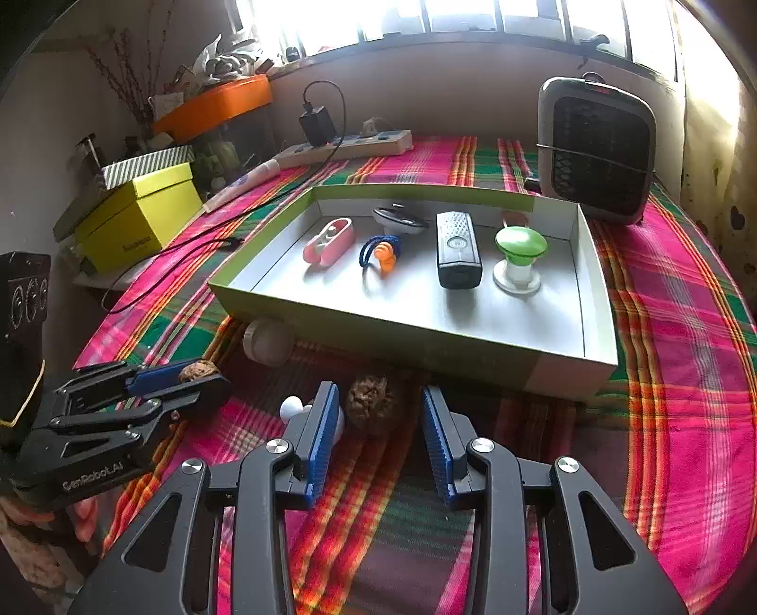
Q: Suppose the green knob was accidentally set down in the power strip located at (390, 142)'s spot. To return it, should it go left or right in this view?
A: right
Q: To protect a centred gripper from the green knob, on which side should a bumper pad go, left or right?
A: right
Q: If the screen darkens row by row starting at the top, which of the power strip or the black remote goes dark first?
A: the power strip
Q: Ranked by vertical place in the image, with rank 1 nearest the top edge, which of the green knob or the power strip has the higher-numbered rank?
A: the green knob
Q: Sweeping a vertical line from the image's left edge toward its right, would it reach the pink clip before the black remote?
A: yes
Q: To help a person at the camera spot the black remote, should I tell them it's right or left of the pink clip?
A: right
